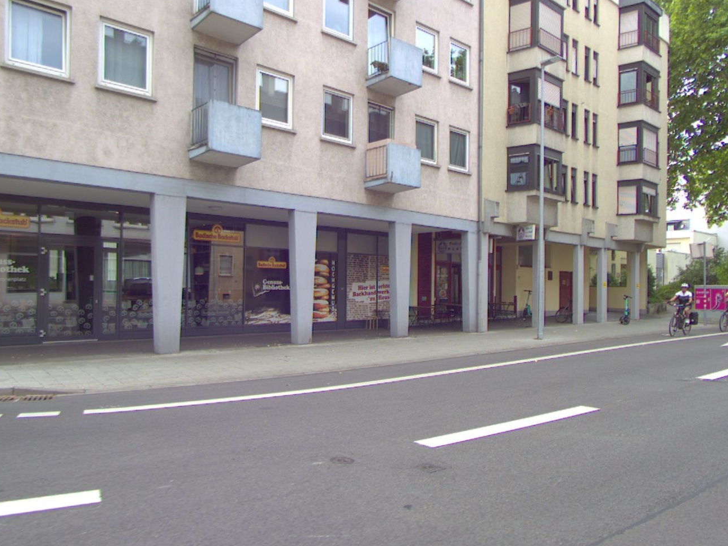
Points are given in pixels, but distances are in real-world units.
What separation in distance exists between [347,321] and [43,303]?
1007 centimetres

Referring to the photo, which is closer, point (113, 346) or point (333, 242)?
point (113, 346)

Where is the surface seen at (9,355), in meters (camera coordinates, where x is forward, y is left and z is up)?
(10.00, 6.84, -1.53)

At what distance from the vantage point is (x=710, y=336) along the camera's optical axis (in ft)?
59.5

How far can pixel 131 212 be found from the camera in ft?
51.6

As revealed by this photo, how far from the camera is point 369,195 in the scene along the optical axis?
637 inches

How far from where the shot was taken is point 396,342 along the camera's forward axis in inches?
589

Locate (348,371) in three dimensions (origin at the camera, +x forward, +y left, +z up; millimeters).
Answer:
(10199, 291, -1745)

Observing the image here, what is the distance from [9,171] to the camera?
9.52m

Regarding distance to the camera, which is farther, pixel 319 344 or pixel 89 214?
pixel 89 214

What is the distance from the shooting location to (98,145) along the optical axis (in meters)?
10.7

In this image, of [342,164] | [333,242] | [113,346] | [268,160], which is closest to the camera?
[113,346]

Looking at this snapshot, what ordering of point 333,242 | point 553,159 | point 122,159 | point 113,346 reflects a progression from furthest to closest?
point 553,159 > point 333,242 > point 113,346 > point 122,159

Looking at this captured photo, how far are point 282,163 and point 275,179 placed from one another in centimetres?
46

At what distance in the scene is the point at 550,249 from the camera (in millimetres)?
28741

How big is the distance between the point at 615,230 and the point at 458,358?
18.5m

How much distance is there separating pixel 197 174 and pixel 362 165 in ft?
17.4

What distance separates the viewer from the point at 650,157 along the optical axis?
28.3 meters

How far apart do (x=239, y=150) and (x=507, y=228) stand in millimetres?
12332

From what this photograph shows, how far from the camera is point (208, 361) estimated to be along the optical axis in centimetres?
1063

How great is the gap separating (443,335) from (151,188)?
9299 mm

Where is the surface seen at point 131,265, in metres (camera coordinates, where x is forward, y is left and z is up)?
(21.65, 9.48, 0.30)

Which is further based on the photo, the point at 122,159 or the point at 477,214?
the point at 477,214
